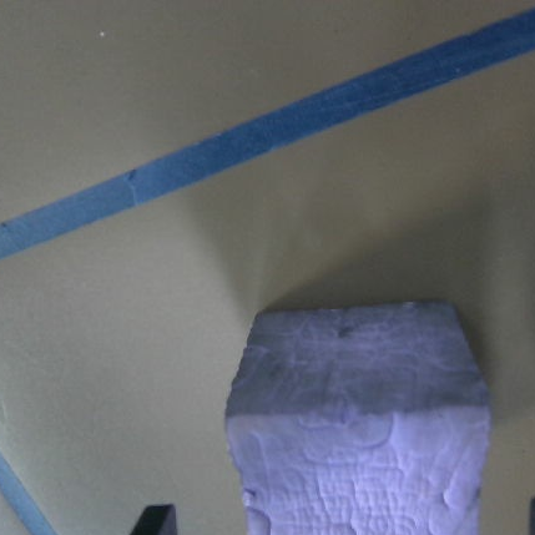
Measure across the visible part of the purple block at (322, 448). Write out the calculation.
Real size: about 6.0 cm
Endpoints: (229, 449), (487, 447)
Size in pixels = sqrt((487 - 229)^2 + (449 - 447)^2) = 258 px
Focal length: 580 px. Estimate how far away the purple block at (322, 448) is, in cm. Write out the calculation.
Distance = focal length * real size / size in pixels = 580 * 6.0 / 258 = 13.5 cm
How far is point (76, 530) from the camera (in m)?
0.227
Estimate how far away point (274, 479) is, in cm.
13.8
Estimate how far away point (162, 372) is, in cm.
19.5
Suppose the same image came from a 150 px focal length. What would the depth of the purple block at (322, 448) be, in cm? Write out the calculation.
Distance = focal length * real size / size in pixels = 150 * 6.0 / 258 = 3.5 cm
